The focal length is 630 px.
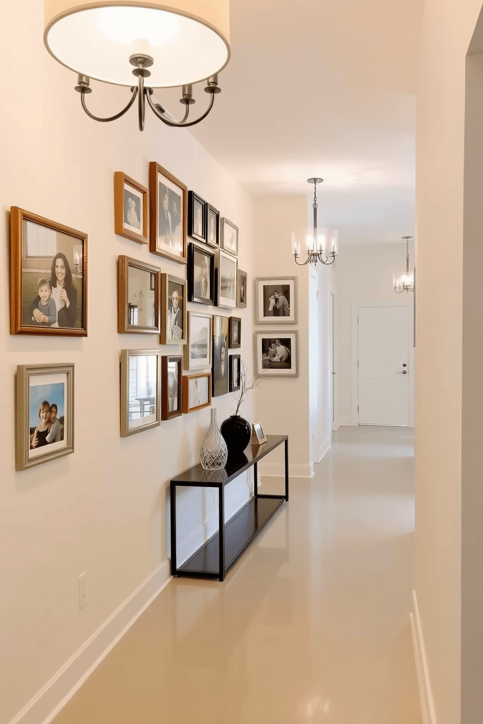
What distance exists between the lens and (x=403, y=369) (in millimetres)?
9953

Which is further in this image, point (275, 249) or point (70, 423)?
point (275, 249)

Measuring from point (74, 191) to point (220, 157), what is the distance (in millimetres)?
2318

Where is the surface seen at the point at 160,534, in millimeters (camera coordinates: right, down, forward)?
(-457, 981, 3576)

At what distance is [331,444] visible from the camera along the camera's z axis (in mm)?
8461

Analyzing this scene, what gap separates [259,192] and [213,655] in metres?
4.25

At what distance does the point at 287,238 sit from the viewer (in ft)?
20.2

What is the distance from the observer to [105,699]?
2.42m

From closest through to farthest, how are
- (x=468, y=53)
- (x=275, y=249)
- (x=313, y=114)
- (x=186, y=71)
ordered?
(x=468, y=53), (x=186, y=71), (x=313, y=114), (x=275, y=249)

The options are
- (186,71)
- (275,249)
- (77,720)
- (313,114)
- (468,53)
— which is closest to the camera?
(468,53)

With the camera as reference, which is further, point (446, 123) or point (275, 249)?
point (275, 249)

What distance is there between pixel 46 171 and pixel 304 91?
69.4 inches

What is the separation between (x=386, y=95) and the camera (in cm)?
355

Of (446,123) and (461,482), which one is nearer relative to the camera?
(461,482)

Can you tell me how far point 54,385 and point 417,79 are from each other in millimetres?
2372

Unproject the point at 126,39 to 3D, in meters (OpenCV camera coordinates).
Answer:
(-0.27, -0.76, 1.49)

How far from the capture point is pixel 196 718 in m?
2.31

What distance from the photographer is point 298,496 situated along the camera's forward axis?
563 centimetres

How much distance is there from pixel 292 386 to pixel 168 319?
9.53ft

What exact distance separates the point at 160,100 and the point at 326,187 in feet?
7.84

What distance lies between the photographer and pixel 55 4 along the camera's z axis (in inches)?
52.6

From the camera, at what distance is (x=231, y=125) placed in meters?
4.01

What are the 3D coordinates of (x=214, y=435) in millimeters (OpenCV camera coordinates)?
(-173, 473, 4047)
